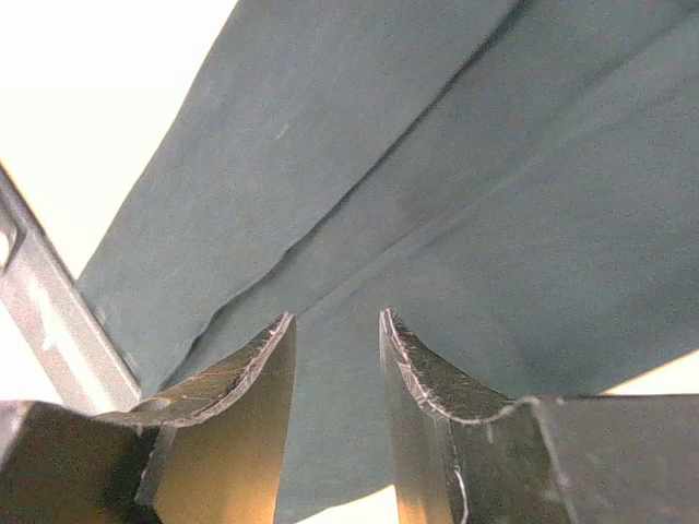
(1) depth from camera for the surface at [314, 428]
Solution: 28.2 cm
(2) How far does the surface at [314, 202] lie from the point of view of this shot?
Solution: 24.2 cm
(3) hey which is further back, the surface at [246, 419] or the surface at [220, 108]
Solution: The surface at [220, 108]
